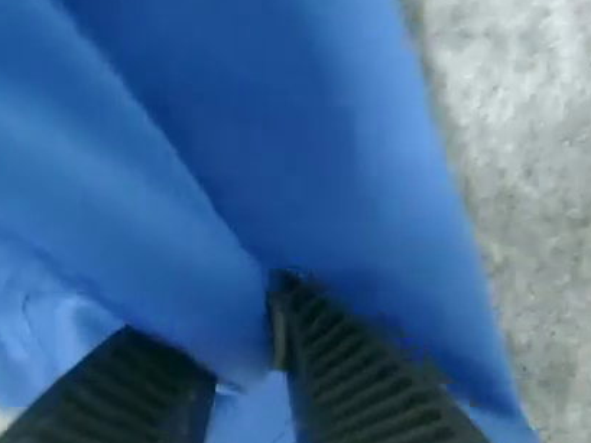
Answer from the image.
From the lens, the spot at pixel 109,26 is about 4.9 inches away.
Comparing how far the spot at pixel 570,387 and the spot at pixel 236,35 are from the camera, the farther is the spot at pixel 570,387.
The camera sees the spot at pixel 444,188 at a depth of 5.6 inches.
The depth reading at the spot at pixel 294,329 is 4.6 inches.
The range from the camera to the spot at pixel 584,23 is 5.2 inches.
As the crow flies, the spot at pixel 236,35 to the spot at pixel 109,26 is 1.0 inches.
